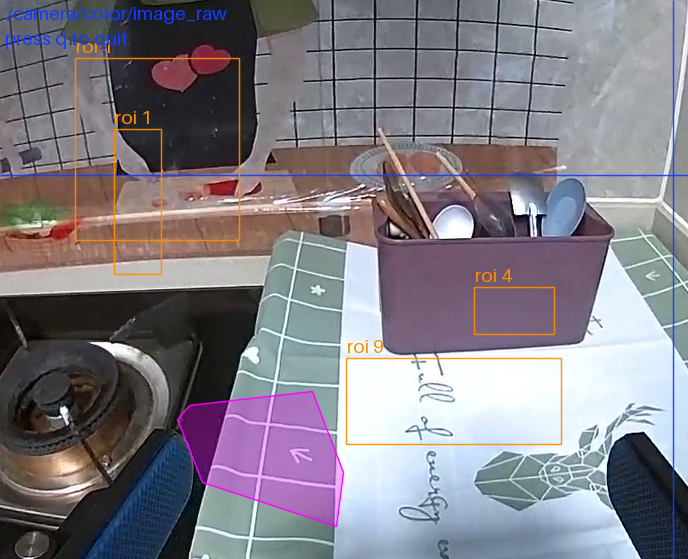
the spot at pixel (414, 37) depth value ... 48 cm
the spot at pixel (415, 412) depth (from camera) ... 38 cm
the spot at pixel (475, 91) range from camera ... 50 cm
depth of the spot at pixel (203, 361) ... 43 cm
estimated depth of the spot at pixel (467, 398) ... 38 cm
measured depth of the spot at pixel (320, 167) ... 55 cm
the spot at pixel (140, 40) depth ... 48 cm
